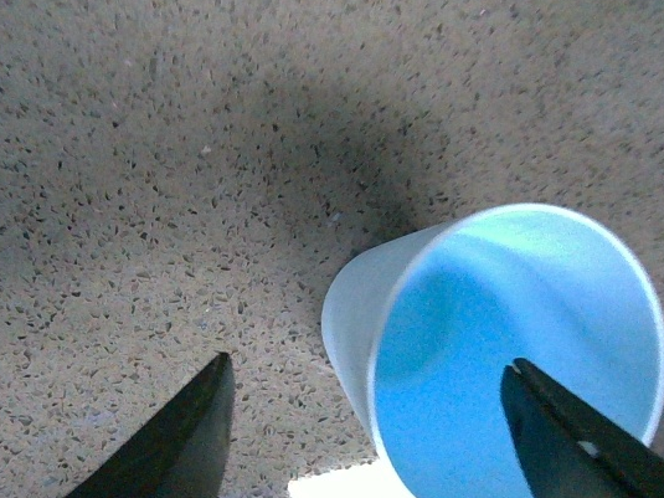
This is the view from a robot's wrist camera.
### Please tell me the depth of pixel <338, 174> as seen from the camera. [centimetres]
Looks like 18.7 centimetres.

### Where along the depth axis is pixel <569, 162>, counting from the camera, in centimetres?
It's 21.2 centimetres away.

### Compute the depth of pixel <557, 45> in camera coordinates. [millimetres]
Somewhere near 213 millimetres.

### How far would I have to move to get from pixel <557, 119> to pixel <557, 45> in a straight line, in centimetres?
Around 3.2 centimetres.

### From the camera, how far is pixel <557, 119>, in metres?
0.211 metres, roughly.

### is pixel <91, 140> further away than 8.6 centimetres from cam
Yes.

